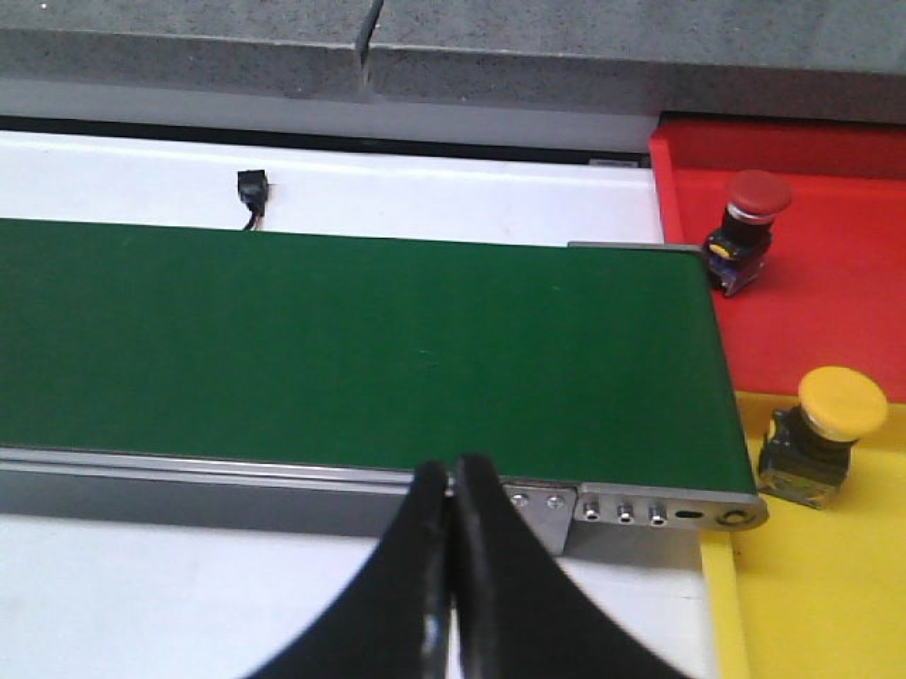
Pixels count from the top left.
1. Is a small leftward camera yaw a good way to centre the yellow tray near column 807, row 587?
no
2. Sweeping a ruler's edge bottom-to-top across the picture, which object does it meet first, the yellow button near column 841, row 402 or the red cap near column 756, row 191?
the yellow button
